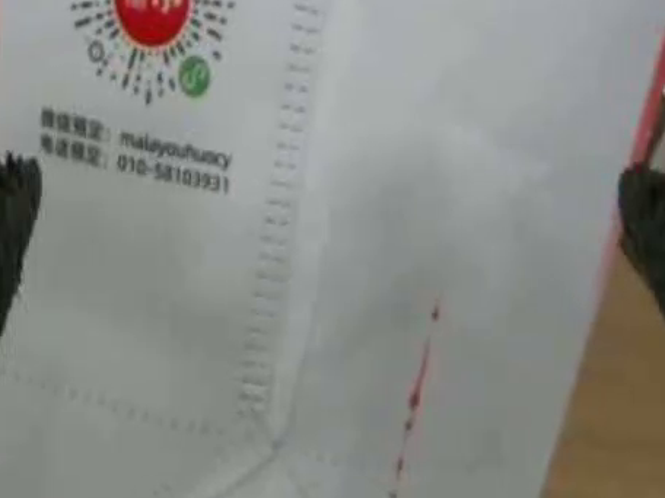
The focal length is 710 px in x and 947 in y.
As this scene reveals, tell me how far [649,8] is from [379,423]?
4.84 inches

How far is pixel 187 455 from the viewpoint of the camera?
236mm

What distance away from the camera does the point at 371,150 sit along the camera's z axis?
20.7 centimetres

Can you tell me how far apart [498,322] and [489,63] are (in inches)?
2.48

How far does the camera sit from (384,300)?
0.726 ft

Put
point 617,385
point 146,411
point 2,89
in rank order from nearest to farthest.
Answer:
point 2,89
point 146,411
point 617,385

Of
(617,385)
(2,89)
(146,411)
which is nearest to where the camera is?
(2,89)

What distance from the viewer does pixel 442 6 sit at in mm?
197

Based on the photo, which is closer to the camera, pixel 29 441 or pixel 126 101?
pixel 126 101

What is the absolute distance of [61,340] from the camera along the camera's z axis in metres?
0.22

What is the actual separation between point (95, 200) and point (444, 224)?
104mm

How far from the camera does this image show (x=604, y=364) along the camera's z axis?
499 mm

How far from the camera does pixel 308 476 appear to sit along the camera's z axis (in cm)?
24.0

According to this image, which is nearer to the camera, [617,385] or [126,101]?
[126,101]

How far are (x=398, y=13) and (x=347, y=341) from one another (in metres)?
0.08

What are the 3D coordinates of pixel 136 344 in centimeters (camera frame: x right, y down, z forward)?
(-6.2, 2.2, 22.1)

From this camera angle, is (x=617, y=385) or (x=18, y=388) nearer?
(x=18, y=388)

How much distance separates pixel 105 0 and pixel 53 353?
8.7 cm

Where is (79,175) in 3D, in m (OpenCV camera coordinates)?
(-0.075, -0.016, 0.204)

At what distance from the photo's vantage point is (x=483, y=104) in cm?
20.6

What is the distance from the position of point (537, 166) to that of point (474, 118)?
0.074 ft

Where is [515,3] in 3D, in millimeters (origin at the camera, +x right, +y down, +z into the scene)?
(50, -51, 198)

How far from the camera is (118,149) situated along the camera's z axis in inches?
7.95
